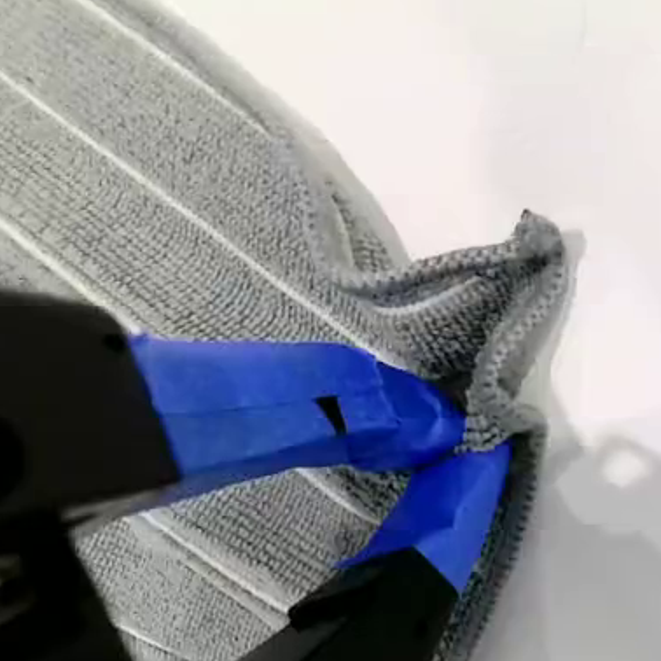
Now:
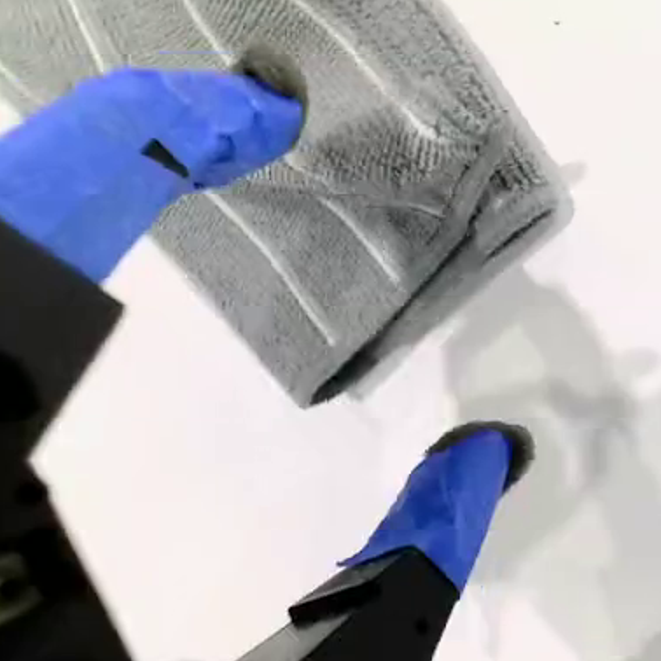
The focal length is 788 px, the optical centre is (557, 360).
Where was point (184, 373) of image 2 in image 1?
out of view
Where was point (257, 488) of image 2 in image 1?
out of view
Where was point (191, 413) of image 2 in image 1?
out of view
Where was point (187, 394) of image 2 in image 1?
out of view
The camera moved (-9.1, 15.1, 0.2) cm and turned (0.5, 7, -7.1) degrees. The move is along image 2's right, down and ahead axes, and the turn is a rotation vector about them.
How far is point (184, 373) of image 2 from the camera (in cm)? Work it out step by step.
Match in image 1: out of view, so can't triangulate
Depth: about 23.9 cm
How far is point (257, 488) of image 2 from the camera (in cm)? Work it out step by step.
Match in image 1: out of view, so can't triangulate
Depth: about 24.0 cm
